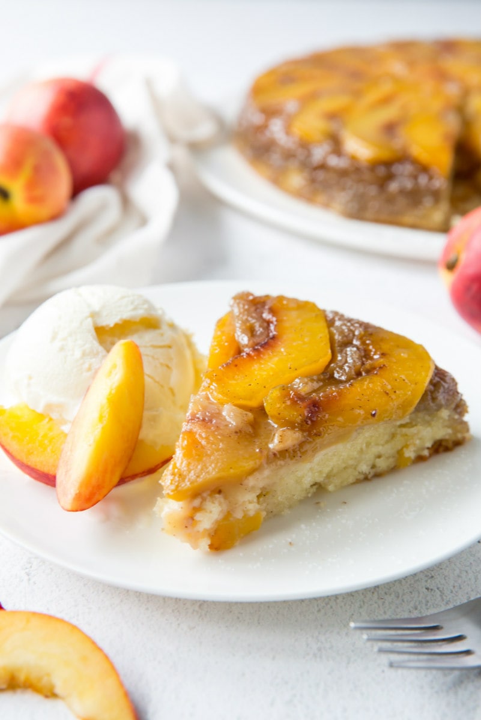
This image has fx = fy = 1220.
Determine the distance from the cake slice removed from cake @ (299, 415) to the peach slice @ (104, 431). Estimated: 69 millimetres.
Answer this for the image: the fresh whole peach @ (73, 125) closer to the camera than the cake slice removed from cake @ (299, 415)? no
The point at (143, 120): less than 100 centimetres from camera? yes
